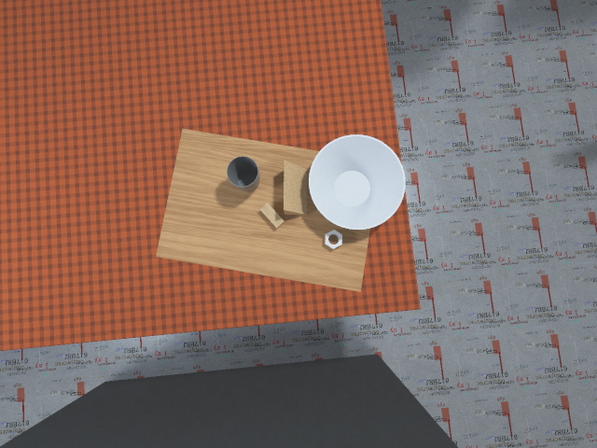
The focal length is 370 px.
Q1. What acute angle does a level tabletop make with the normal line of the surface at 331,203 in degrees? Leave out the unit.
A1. 37

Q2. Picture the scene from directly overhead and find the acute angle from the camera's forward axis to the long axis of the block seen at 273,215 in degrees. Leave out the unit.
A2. 42

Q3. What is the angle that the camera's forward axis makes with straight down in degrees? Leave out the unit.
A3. 6

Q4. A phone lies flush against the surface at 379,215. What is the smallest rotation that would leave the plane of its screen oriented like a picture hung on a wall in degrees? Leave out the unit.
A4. 37

